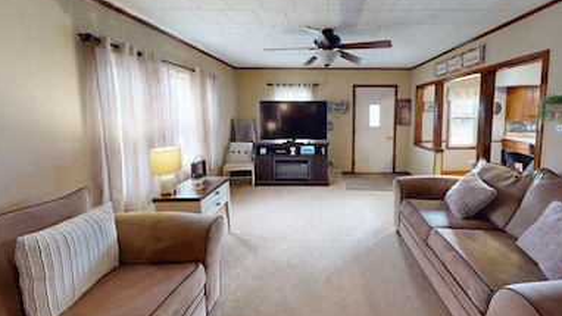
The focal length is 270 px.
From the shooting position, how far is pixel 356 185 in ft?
15.3

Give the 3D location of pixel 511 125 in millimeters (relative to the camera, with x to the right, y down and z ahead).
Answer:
(4528, -646, 4577)

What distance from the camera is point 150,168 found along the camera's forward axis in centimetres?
283

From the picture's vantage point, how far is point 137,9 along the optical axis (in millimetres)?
2545

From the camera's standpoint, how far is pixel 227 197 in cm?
325

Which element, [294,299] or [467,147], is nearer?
[294,299]

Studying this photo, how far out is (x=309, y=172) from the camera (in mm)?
4855

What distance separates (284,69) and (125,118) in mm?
3331

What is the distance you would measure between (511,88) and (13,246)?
6.81 metres

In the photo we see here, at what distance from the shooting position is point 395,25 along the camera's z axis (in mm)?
2546

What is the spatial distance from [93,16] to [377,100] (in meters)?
4.42

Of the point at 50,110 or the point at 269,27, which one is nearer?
the point at 50,110

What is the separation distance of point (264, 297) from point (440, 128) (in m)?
3.63

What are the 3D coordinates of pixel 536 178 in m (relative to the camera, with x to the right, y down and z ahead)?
(2.07, 0.16, 1.91)

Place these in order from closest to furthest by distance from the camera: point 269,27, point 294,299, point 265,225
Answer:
point 294,299 → point 269,27 → point 265,225

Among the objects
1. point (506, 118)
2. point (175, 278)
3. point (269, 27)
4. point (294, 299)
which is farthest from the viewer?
point (506, 118)

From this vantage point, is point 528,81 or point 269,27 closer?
point 269,27

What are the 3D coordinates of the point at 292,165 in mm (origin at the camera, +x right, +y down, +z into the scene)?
(312, 63, 4919)

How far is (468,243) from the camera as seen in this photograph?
71.3 inches

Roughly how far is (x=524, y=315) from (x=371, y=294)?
111 centimetres

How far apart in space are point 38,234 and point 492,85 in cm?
396

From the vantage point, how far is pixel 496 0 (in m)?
1.81

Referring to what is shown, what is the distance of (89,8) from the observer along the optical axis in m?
2.28
